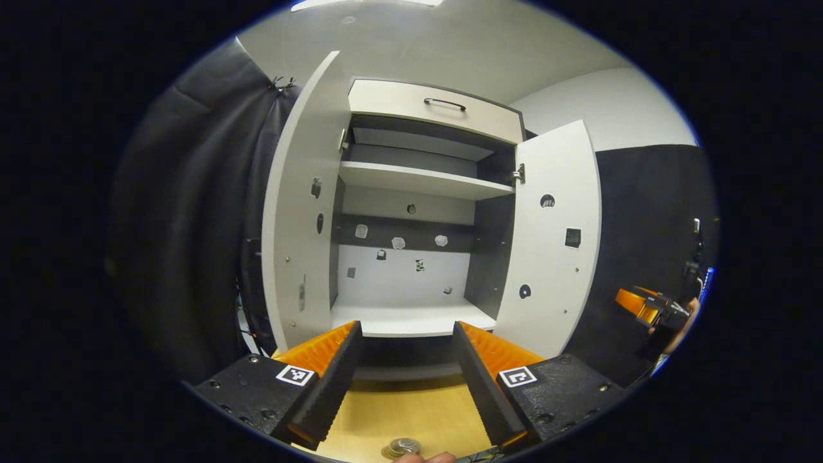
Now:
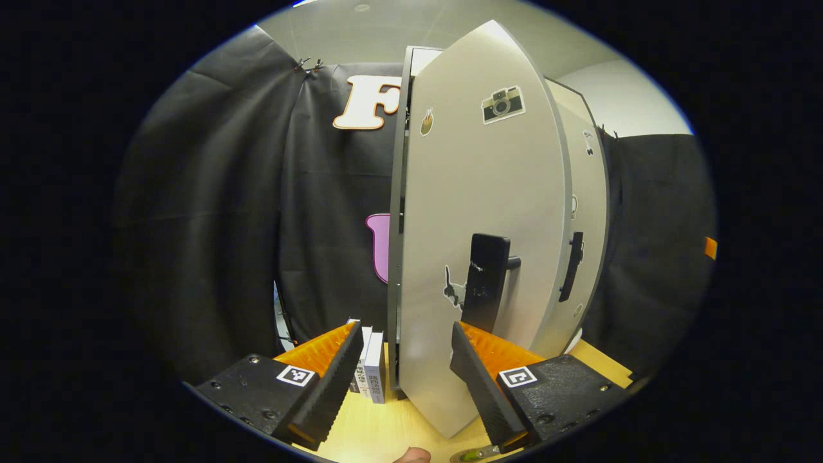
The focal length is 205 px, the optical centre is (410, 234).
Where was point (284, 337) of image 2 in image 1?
[245, 330]
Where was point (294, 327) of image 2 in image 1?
[252, 321]
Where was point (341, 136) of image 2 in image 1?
hidden
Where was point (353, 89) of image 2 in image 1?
hidden
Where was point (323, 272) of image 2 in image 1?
hidden
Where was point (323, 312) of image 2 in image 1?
hidden
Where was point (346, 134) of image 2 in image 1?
hidden
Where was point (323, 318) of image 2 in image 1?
hidden
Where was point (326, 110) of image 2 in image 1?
hidden
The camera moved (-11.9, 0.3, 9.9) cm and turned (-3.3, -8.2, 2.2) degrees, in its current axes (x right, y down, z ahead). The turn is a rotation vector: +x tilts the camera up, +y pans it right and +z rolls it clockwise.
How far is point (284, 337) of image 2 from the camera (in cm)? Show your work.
Same point in image 1: (245, 330)
Lens distortion: too large to triangulate
Depth ≈ 62.3 cm
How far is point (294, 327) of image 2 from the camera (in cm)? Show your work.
Same point in image 1: (252, 321)
Lens distortion: too large to triangulate
Depth ≈ 63.6 cm
